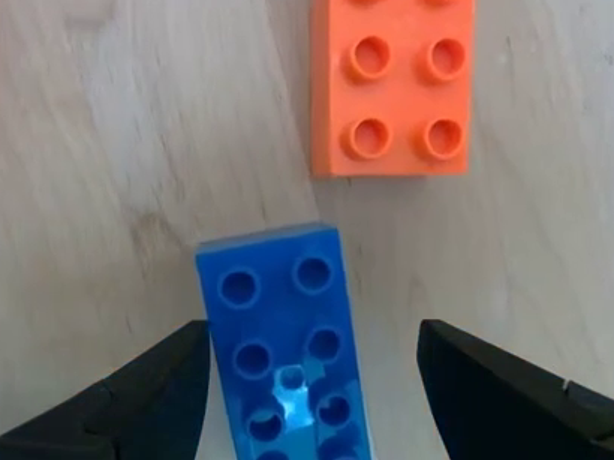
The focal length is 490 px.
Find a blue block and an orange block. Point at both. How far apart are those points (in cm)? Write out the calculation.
Blue block: at (280, 364), depth ≈ 10.4 cm
Orange block: at (388, 75), depth ≈ 9.7 cm
Difference across the image ≈ 6.3 cm
Depth difference = 10.4 - 9.7 = 0.7 cm
Total distance = sqrt(difference across the image^2 + depth difference^2) = sqrt(6.3^2 + 0.7^2) = 6.3 cm
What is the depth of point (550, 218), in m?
0.125
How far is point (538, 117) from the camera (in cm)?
12.0
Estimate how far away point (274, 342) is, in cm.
10.3
